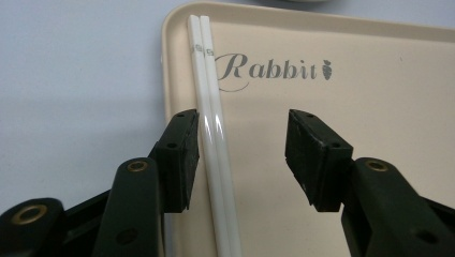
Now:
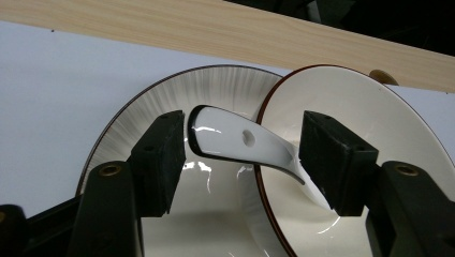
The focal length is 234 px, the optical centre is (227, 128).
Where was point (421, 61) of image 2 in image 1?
out of view
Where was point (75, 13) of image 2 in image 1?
out of view
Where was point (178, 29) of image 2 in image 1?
out of view
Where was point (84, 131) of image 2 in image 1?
out of view
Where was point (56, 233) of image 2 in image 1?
on the gripper
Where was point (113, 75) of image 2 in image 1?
out of view
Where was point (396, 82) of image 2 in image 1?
out of view
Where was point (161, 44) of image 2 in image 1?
out of view
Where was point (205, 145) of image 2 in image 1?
moved
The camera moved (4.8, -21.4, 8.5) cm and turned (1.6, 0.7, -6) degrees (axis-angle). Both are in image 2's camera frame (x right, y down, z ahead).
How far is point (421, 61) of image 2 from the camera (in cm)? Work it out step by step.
In image 1: out of view, so can't triangulate
Estimated depth ≈ 34.4 cm
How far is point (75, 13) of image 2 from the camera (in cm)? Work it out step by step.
In image 1: out of view, so can't triangulate
Estimated depth ≈ 20.2 cm
